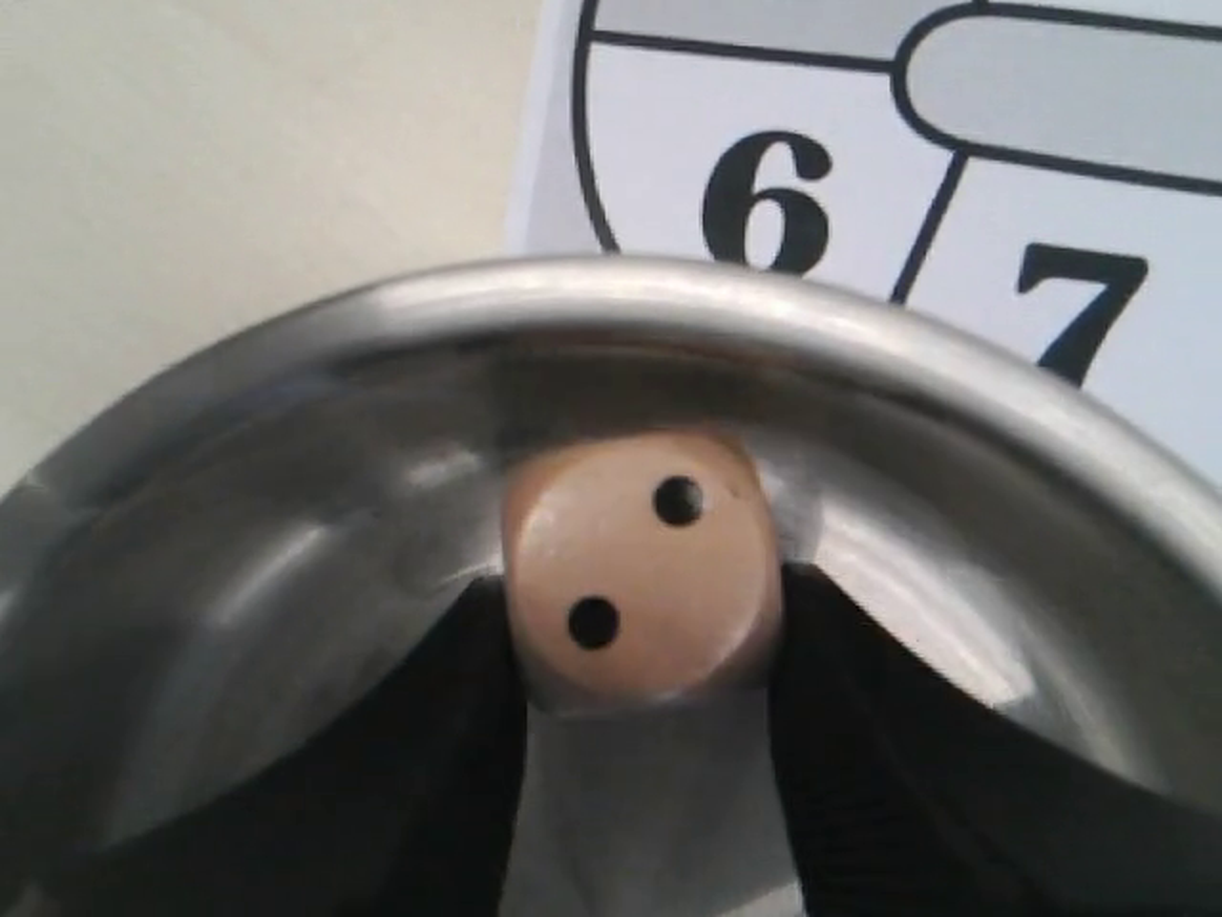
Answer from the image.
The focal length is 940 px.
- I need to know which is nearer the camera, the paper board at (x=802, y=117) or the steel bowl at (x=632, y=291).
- the steel bowl
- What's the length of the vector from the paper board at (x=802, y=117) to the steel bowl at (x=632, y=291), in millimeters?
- 59 millimeters
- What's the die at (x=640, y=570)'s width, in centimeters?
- 3.1 centimeters
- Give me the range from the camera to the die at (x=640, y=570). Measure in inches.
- 4.2 inches
